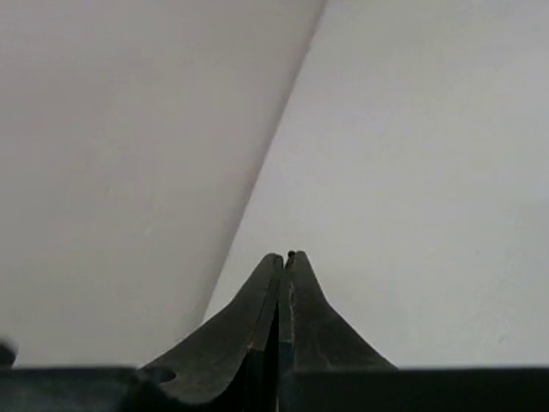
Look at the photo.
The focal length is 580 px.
the spot at pixel (3, 97) distance to camera:
69 centimeters.
Euclidean the spot at pixel (60, 285)–the spot at pixel (408, 269):
44 centimeters.
farther from camera (the spot at pixel (177, 180) vs the spot at pixel (408, 269)):
The spot at pixel (177, 180).
the spot at pixel (339, 28) range from camera:
81 centimeters.
camera depth of the spot at pixel (60, 285):
72 centimeters.
depth reading for the spot at pixel (165, 240):
79 centimeters.
the spot at pixel (13, 208) observed depth:
69 centimeters.
direct distance the spot at pixel (165, 240)–the spot at pixel (177, 180):
8 centimeters.
